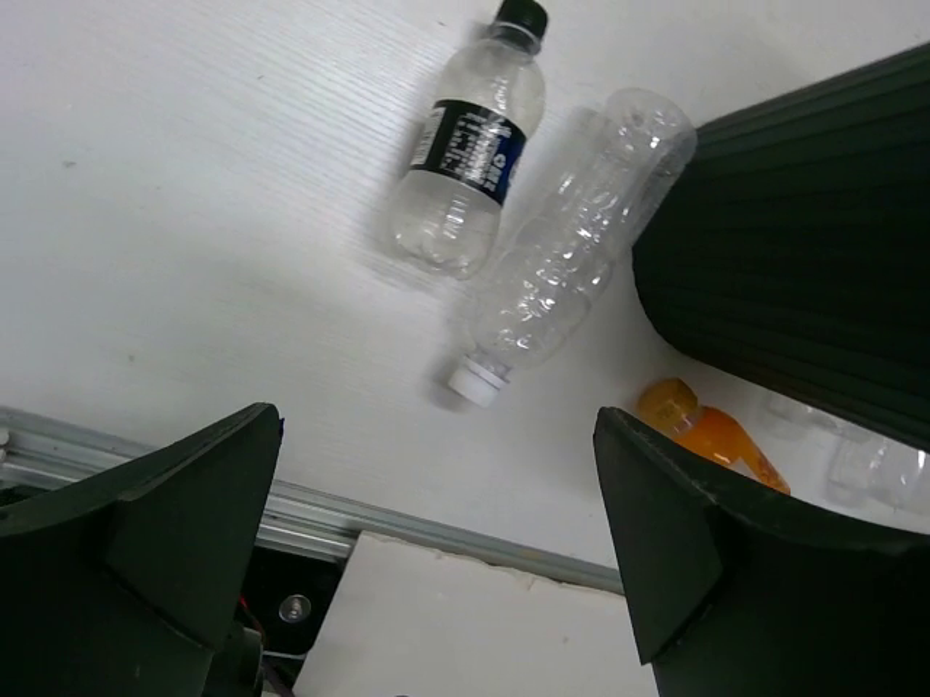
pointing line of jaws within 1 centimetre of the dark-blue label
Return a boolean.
False
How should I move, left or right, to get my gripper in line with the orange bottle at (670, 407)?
Right
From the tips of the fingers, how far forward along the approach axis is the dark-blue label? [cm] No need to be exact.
~19 centimetres
